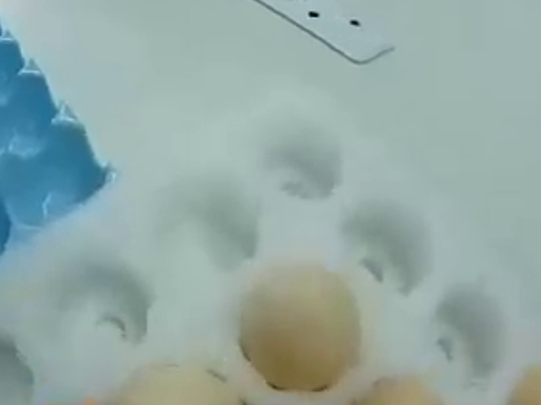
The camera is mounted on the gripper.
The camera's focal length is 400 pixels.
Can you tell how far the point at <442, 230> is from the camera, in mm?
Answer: 167 millimeters
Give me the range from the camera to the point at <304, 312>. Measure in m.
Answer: 0.121 meters
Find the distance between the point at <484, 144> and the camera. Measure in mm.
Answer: 248 millimeters
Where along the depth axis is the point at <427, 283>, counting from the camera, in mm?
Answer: 153 millimeters
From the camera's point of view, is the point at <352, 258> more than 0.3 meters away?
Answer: No
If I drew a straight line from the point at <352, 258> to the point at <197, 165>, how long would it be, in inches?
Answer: 2.8 inches
